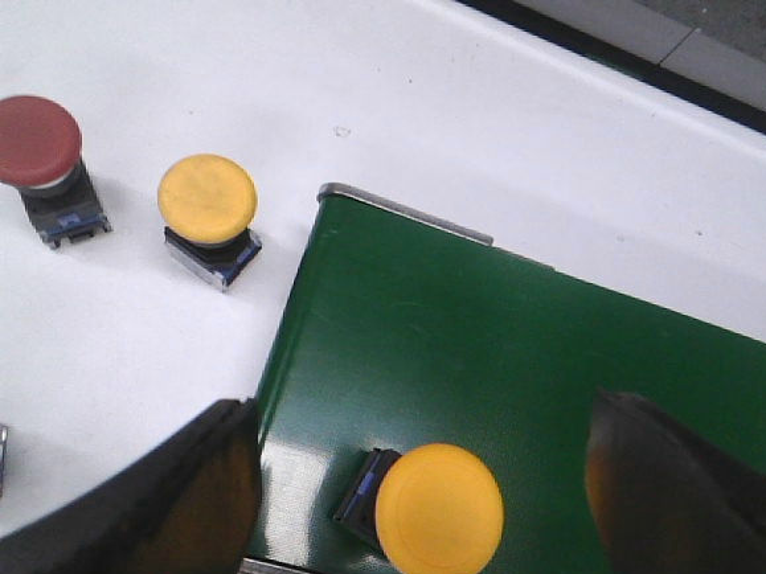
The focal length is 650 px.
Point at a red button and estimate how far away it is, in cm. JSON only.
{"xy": [39, 140], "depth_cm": 25.4}
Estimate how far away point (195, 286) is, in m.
0.326
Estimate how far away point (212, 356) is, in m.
0.320
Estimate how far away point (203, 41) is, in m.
0.364
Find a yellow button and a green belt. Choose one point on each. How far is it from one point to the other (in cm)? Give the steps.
Yellow button: pixel (437, 513), depth ≈ 17.9 cm
Green belt: pixel (529, 359), depth ≈ 28.8 cm
Offset across the image ≈ 5.3 cm
Depth offset = 28.8 - 17.9 = 10.9 cm
Distance = √(offset across the image² + depth offset²) = √(5.3² + 10.9²) = 12.1 cm
